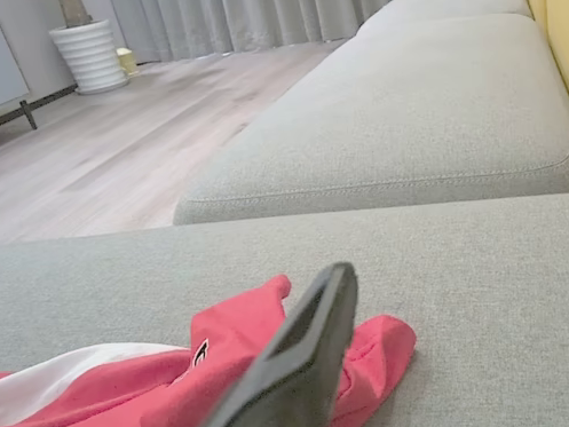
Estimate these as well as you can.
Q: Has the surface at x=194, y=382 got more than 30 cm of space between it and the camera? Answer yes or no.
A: No.
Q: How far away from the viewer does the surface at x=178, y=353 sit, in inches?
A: 11.2
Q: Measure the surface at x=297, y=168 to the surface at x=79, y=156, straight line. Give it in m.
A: 1.919
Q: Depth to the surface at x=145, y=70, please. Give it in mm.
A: 4172
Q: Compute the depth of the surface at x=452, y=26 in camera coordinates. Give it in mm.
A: 1341
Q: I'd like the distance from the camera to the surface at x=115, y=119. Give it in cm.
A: 297.4
